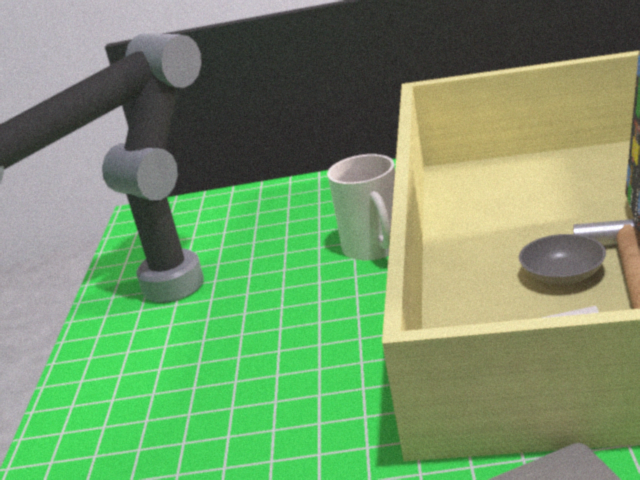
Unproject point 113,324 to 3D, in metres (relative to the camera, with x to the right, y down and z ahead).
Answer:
(-0.236, 0.096, 1.079)

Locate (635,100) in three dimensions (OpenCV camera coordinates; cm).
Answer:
(34.5, -15.3, 103.6)

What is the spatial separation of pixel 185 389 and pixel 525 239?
41.7 centimetres

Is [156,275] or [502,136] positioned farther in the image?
[502,136]

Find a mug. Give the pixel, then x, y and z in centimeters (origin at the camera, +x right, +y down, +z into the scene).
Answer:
[363, 204], at (4.9, -4.0, 106.8)

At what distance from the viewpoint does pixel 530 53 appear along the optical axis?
1505 millimetres

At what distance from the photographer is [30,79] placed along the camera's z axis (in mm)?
3103

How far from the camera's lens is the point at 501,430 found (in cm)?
76.5

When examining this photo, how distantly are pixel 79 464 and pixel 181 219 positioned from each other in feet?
1.615

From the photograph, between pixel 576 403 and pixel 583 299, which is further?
pixel 583 299

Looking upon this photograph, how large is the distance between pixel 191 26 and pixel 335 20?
1815 millimetres

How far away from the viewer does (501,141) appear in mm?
1269

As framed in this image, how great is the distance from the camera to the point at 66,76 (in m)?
3.134

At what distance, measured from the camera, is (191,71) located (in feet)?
3.452

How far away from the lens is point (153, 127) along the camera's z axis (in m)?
1.040

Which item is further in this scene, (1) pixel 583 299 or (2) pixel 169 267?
(2) pixel 169 267

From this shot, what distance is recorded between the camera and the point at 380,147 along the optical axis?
62.18 inches
